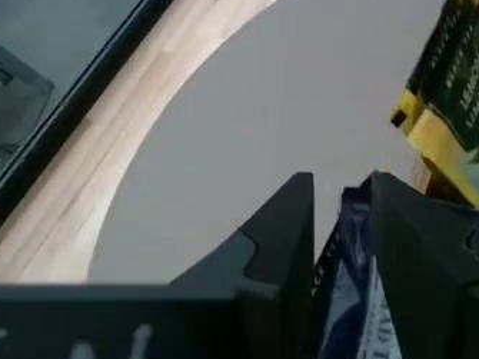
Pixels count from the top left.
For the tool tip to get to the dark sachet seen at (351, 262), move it 0 cm right, 2 cm down and 0 cm back.
